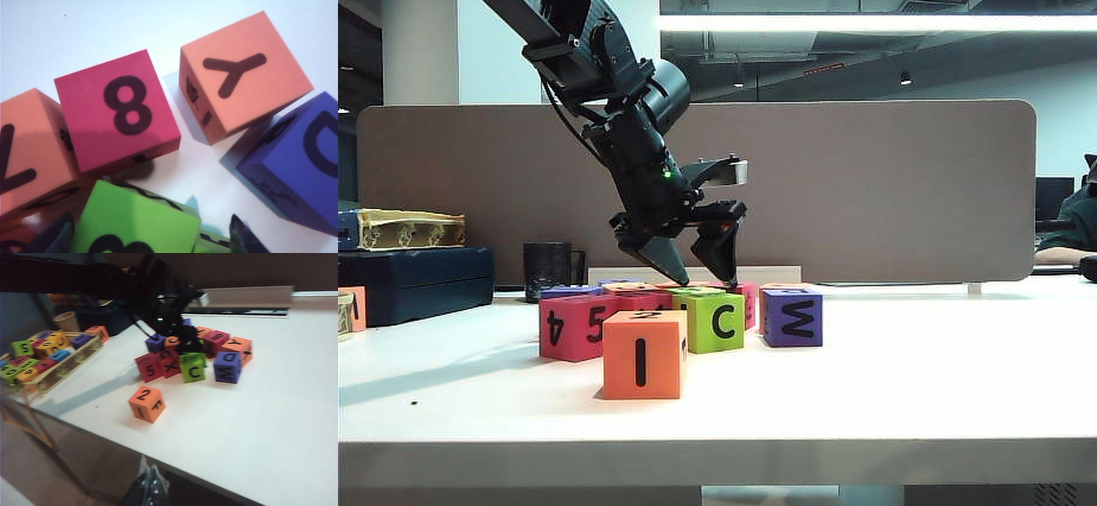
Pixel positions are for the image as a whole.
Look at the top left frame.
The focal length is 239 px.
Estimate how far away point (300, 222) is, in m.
0.14
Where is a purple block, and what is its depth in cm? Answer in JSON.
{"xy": [295, 158], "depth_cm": 11.2}
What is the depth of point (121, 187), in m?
0.12
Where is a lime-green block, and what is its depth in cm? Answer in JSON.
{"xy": [138, 222], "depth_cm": 10.6}
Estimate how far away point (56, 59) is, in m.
0.18
